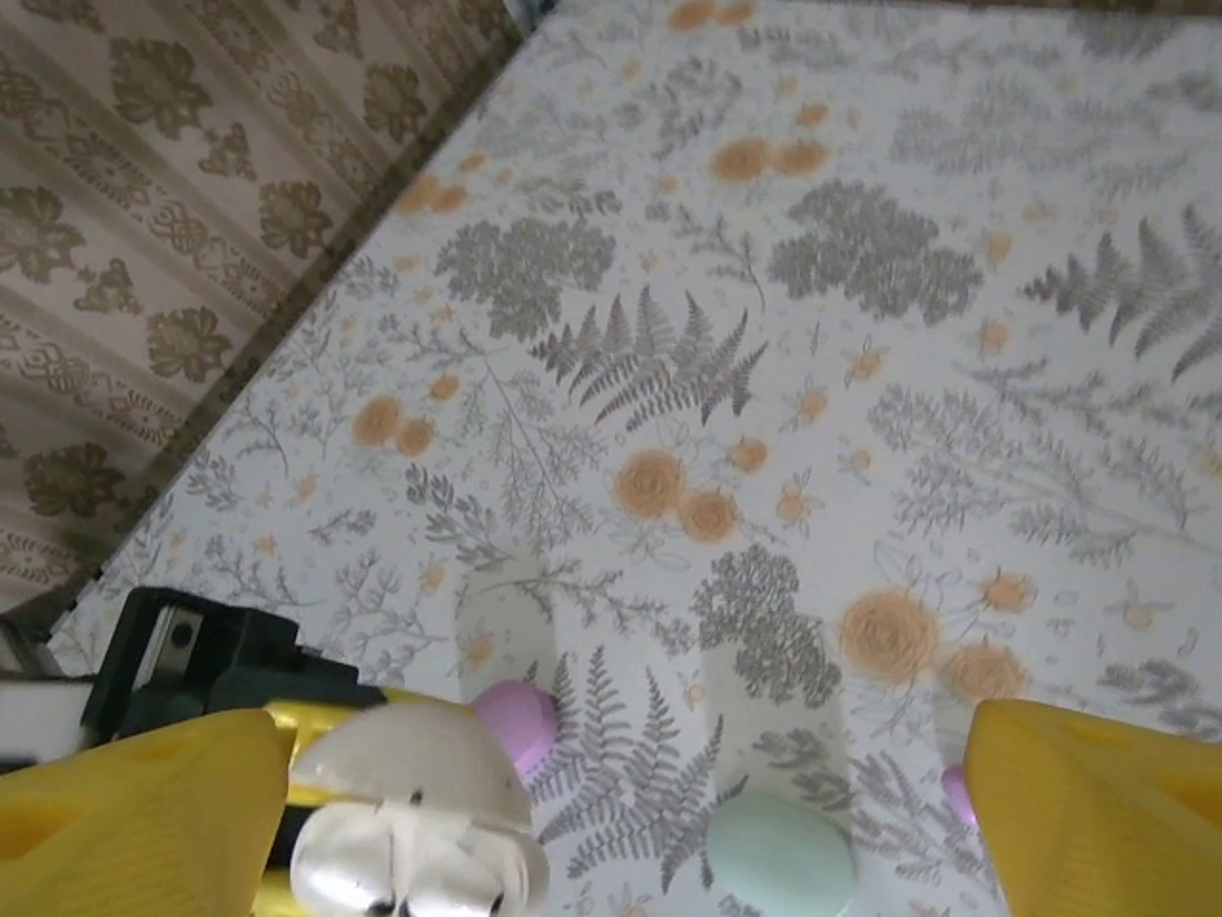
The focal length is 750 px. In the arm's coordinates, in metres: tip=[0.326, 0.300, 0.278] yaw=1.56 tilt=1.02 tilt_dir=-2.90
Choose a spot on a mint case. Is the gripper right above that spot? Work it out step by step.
Mint case: pixel (779, 854)
Going straight down, the gripper lands at: (861, 842)
Offset right in the picture: about -0.029 m
Offset up in the picture: about -0.004 m
Picture right, in the arm's axes = (cos(yaw), sin(yaw)) = (cos(1.56), sin(1.56)) = (0.011, 1.000)
Picture up, in the arm's axes = (-sin(yaw), cos(yaw)) = (-1.000, 0.011)
Move = offset right * picture right + offset up * picture up = -0.029 * (0.011, 1.000) + (-0.004) * (-1.000, 0.011) = (0.004, -0.029) m
Target = tip + move = (0.326, 0.300) + (0.004, -0.029) = (0.330, 0.271) m
Distance to move = sqrt(0.004^2 + (-0.029)^2) = 0.029 m
Lined up (within 0.02 m)? 0.029 >= 0.02, so no
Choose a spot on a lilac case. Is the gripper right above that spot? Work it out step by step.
Lilac case: pixel (516, 721)
Going straight down, the gripper lands at: (861, 842)
Offset right in the picture: about -0.148 m
Offset up in the picture: about 0.056 m
Picture right, in the arm's axes = (cos(yaw), sin(yaw)) = (cos(1.56), sin(1.56)) = (0.011, 1.000)
Picture up, in the arm's axes = (-sin(yaw), cos(yaw)) = (-1.000, 0.011)
Move = offset right * picture right + offset up * picture up = -0.148 * (0.011, 1.000) + 0.056 * (-1.000, 0.011) = (-0.058, -0.147) m
Target = tip + move = (0.326, 0.300) + (-0.058, -0.147) = (0.268, 0.153) m
Distance to move = sqrt((-0.058)^2 + (-0.147)^2) = 0.158 m
Lined up (within 0.02 m)? 0.158 >= 0.02, so no
